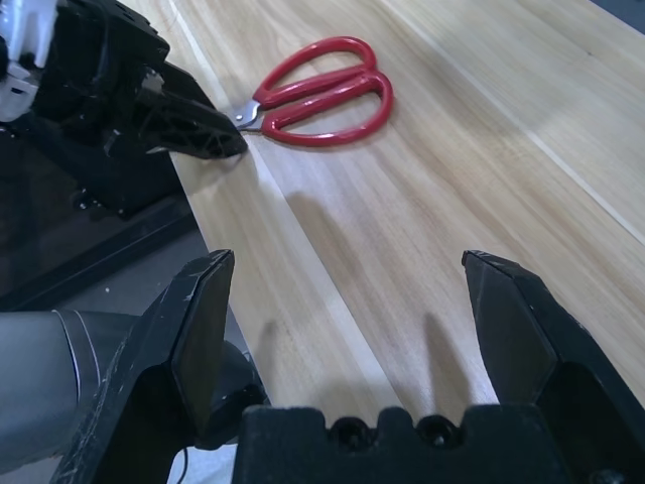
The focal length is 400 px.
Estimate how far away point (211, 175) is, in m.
0.248
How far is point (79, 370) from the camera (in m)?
0.265
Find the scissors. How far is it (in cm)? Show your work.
Location: (328, 90)
Edge pixels: (261, 132), (376, 69)
Apparent size = √((376 − 261)² + (132 − 69)²) = 131 px
Actual size ≈ 8.4 cm
Depth = focal length × actual size ÷ apparent size = 400 × 8.4 ÷ 131 = 25.6 cm
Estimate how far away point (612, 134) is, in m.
0.207
